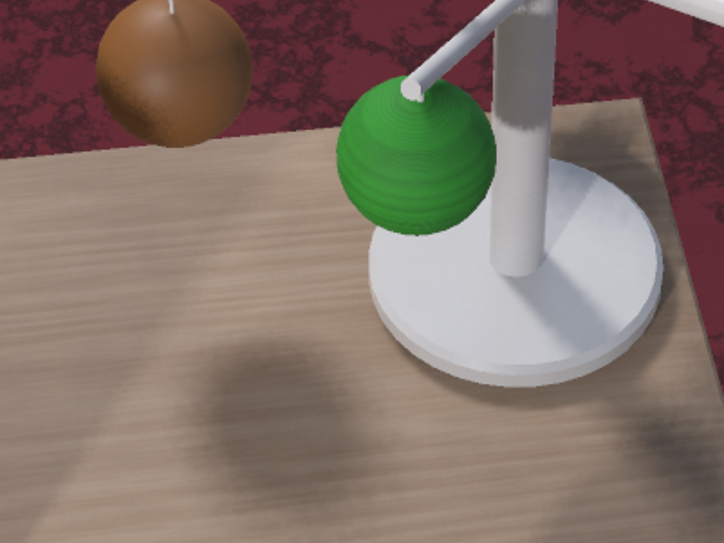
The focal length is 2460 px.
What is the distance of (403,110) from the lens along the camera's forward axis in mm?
847

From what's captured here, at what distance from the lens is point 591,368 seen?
1.01 m

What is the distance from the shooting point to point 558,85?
8.001ft

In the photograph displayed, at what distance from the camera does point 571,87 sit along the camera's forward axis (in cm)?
243.7

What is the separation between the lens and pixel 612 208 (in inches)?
41.78

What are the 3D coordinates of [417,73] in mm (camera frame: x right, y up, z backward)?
(19, 68, -839)

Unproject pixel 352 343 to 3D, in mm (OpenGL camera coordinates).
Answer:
(-4, -30, -1032)

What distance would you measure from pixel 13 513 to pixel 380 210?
0.22 m

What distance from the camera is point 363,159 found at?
0.85 meters

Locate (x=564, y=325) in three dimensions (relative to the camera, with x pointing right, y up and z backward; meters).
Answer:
(0.084, -0.022, -1.018)

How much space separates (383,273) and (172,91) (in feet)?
0.45

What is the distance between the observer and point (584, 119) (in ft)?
3.66

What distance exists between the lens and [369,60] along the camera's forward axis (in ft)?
8.09

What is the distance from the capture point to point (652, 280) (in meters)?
1.03
